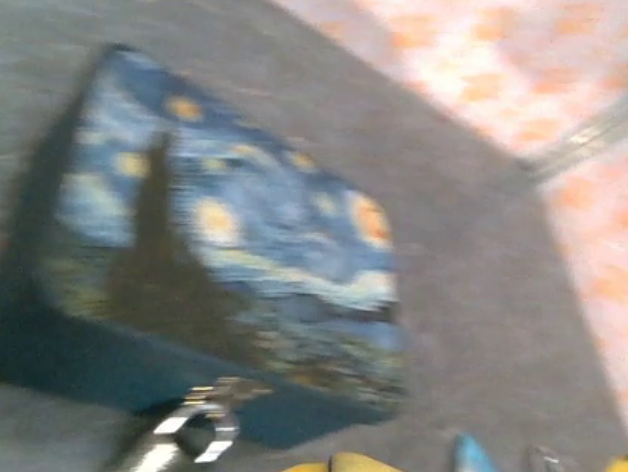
I want the one farther from the camera, the tin at pixel (218, 251) or the spot at (563, 29).
[A] the tin at pixel (218, 251)
[B] the spot at (563, 29)
=> B
Pick the nearer of the spot at (356, 233) and the padlock at pixel (164, 449).
[A] the padlock at pixel (164, 449)
[B] the spot at (356, 233)
=> A
Which sits closer to the camera, the spot at (180, 256) or the spot at (598, 128), in this frame?
[A] the spot at (598, 128)
[B] the spot at (180, 256)
=> B
